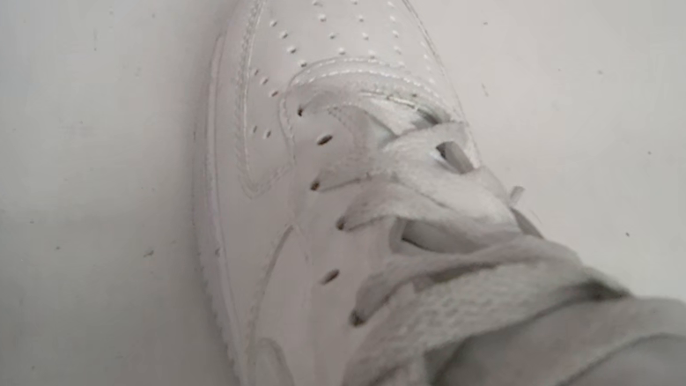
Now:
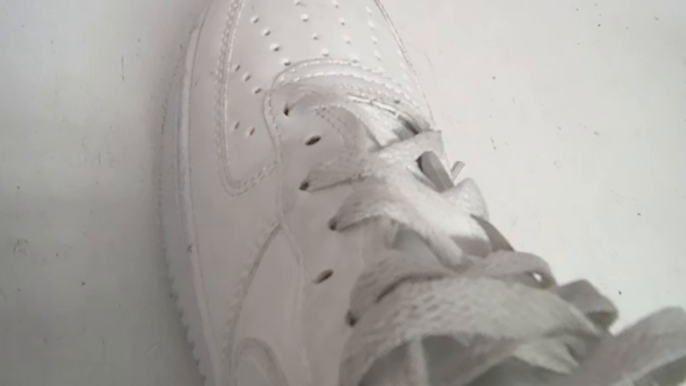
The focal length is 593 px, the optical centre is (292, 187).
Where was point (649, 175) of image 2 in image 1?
[669, 116]
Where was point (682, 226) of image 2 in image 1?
out of view
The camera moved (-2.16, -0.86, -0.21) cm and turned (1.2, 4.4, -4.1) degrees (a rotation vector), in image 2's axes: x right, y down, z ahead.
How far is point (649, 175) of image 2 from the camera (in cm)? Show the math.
In image 1: (669, 116)
Lens distortion: small
With the camera's turn undone = (669, 116) rotated by (-1.2, -4.4, 4.1) degrees = (611, 156)
Shift in x = 611 - 649 = -38 px
Pixels from centre = 611 - 292 = 319 px
Depth = (focal length * move right - pixels from centre * move ahead) / shift = (593 * (-2.16) - 319 * (-0.21)) / (-38) = (-1280.88 - (-66.99)) / (-38) = -1213.89 / (-38) = 31.9 cm
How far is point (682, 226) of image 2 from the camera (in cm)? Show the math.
In image 1: out of view, so can't triangulate
Estimated depth ≈ 31.1 cm
